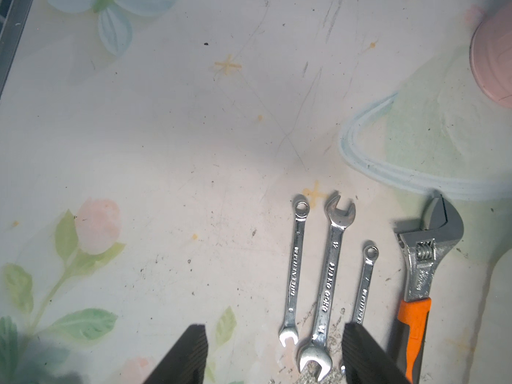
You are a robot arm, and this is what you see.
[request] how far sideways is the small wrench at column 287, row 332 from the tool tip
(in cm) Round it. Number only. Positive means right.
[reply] +1
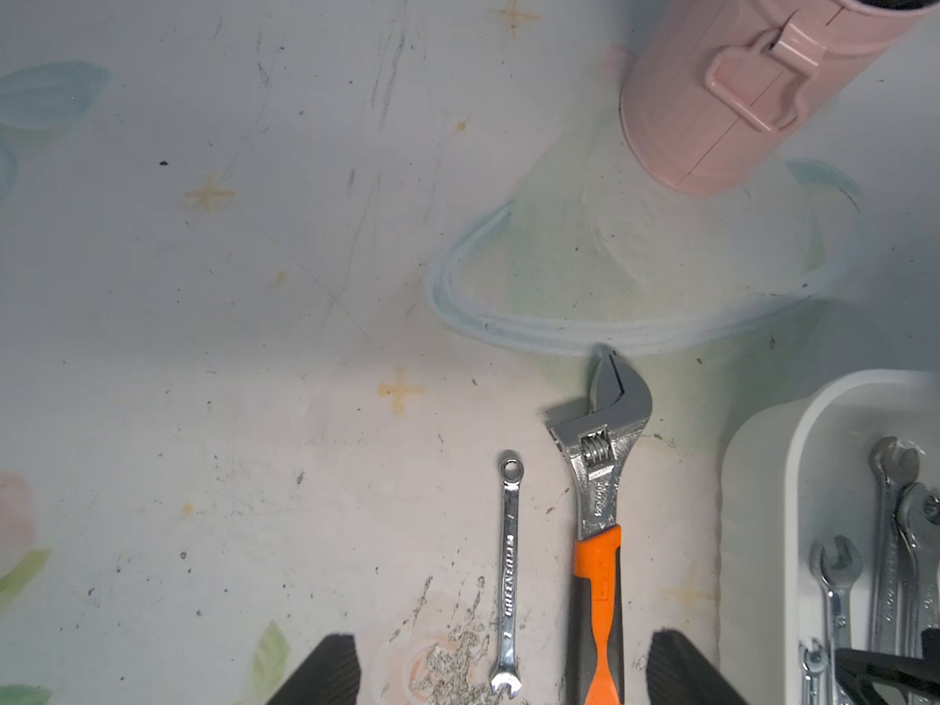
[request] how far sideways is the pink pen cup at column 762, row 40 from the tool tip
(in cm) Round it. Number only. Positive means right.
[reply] +10
